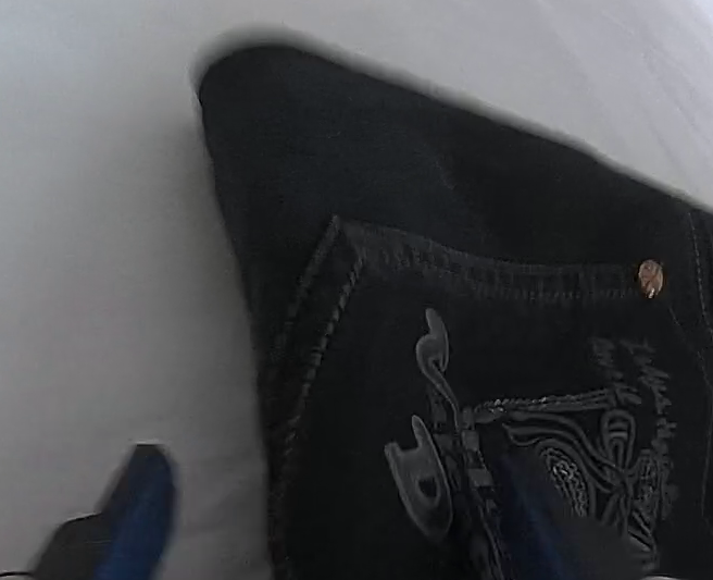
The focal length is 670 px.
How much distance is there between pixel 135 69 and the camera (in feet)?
0.699

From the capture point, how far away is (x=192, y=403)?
15.5cm

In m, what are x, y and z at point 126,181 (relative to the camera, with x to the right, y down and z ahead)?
(-0.065, -0.031, 0.185)

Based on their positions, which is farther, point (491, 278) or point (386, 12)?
point (386, 12)

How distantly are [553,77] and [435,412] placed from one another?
0.277m

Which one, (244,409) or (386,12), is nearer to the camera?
(244,409)

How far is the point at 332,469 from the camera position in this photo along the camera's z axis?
4.64 inches

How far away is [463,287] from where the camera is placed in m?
0.152

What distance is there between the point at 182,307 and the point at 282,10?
16.2 centimetres

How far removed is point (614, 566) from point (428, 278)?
8.0 centimetres

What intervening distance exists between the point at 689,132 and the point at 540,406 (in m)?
0.333

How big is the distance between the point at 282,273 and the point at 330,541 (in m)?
0.054

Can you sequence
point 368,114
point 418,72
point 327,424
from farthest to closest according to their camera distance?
1. point 418,72
2. point 368,114
3. point 327,424

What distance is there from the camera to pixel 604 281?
0.606 ft

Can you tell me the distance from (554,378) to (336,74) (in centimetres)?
9.5

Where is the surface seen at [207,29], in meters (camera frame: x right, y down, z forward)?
(-0.057, -0.100, 0.243)

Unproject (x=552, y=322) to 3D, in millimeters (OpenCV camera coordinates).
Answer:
(49, 8, 166)

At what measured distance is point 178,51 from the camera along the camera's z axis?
0.228m

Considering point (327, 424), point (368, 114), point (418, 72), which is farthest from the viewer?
point (418, 72)

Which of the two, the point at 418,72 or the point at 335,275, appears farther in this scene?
the point at 418,72

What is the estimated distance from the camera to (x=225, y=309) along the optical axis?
175mm

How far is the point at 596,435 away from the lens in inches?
6.28

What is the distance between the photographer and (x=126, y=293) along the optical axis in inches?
6.47
